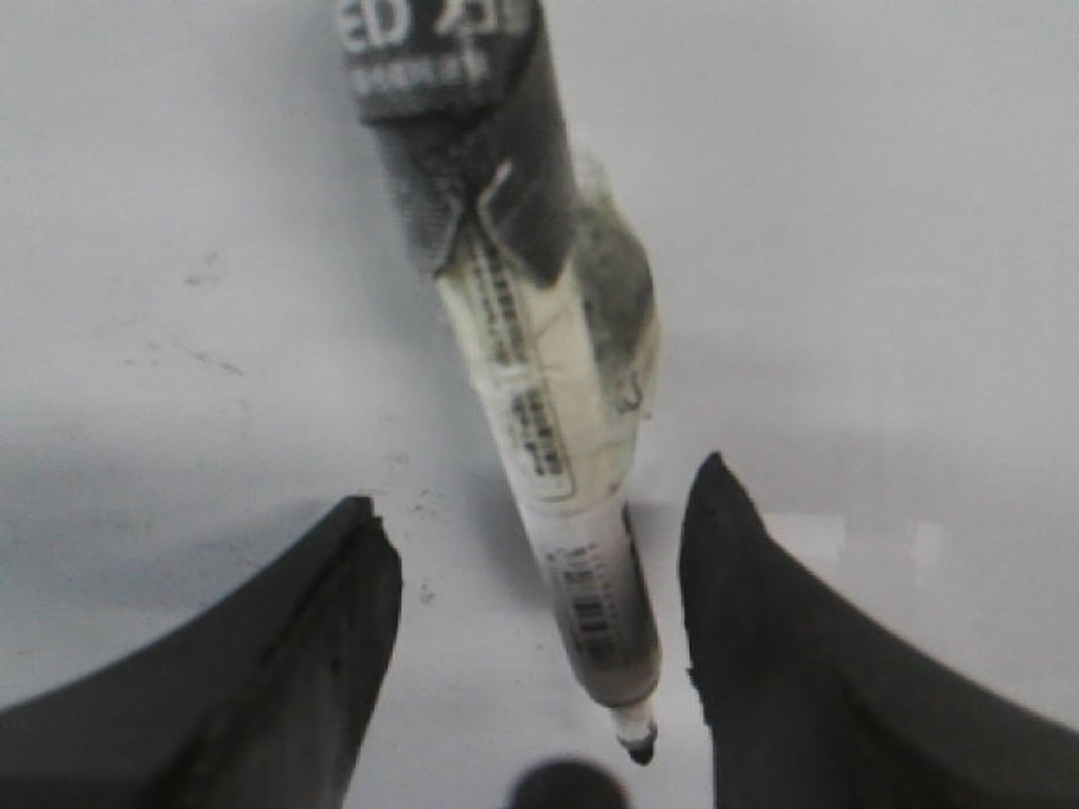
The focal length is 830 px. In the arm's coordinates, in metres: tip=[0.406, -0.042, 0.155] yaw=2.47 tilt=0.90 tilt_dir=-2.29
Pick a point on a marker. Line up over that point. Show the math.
Marker: pixel (518, 235)
Going straight down, the gripper lands at: (537, 606)
Error right in the picture ≈ -0.006 m
Error up in the picture ≈ 0.024 m
Picture right, in the arm's axes = (cos(yaw), sin(yaw)) = (cos(2.47), sin(2.47)) = (-0.783, 0.622)
Picture up, in the arm's axes = (-sin(yaw), cos(yaw)) = (-0.622, -0.783)
Move = error right × picture right + error up × picture up = -0.006 × (-0.783, 0.622) + 0.024 × (-0.622, -0.783) = (-0.010, -0.023) m
Target = tip + move = (0.406, -0.042) + (-0.010, -0.023) = (0.396, -0.065) m
Length of the move = √((-0.010)² + (-0.023)²) = 0.025 m
Already lined up (within 0.02 m)? 0.025 ≥ 0.02, so no
